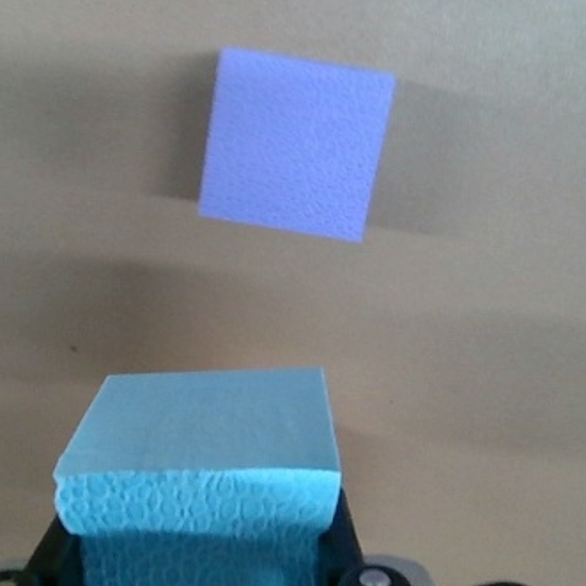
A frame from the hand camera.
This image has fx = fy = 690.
[request] Does the blue block at pixel (199,478) fail to be farther from the camera than the purple block at pixel (296,128)?
(a) no (b) yes
[reply] b
[request] Would the purple block at pixel (296,128) take up more of the picture if it were relocated to the blue block at pixel (199,478)'s position?
(a) no (b) yes
[reply] b
[request] If you sort the purple block at pixel (296,128) and the blue block at pixel (199,478) by negative x ascending, which is at index 0, the blue block at pixel (199,478) or the purple block at pixel (296,128)?
(a) the blue block (b) the purple block
[reply] b
[request] With pixel x growing to the right, is the x of the blue block at pixel (199,478) minus the x of the purple block at pixel (296,128) negative or positive?
(a) positive (b) negative
[reply] b
[request] If the photo is cropped starting at the upper edge, would the blue block at pixel (199,478) be removed before the purple block at pixel (296,128)?
(a) no (b) yes
[reply] a
